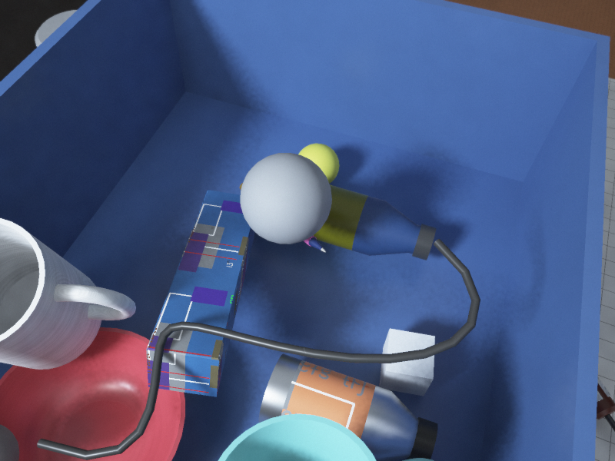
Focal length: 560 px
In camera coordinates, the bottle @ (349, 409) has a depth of 373 millimetres.
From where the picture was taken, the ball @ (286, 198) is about 373 millimetres away.
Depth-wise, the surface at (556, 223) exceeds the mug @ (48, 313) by 74 millimetres.
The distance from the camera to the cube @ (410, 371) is 407 millimetres.
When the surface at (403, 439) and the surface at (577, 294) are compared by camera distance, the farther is the surface at (403, 439).
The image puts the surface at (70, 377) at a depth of 415 millimetres.
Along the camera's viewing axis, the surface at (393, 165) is 577 millimetres out.
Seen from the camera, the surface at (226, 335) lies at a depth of 325 millimetres.
